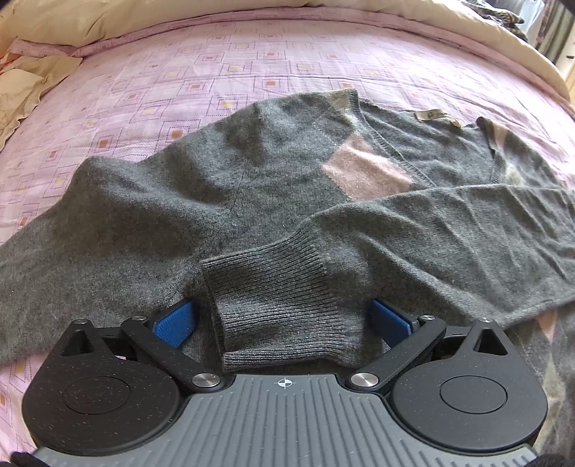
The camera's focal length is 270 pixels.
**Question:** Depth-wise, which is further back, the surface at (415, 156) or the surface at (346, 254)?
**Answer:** It would be the surface at (415, 156).

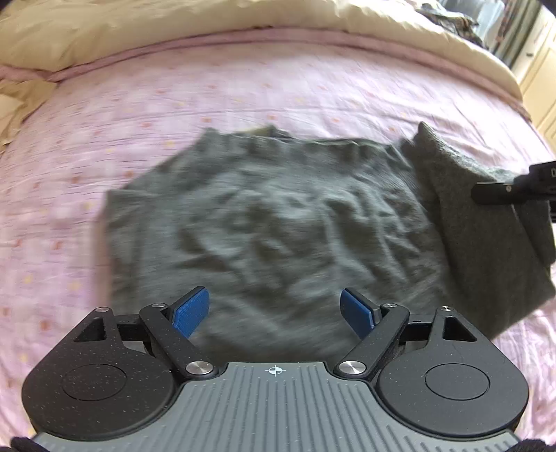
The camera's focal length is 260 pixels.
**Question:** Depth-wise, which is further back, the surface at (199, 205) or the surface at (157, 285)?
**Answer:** It would be the surface at (199, 205).

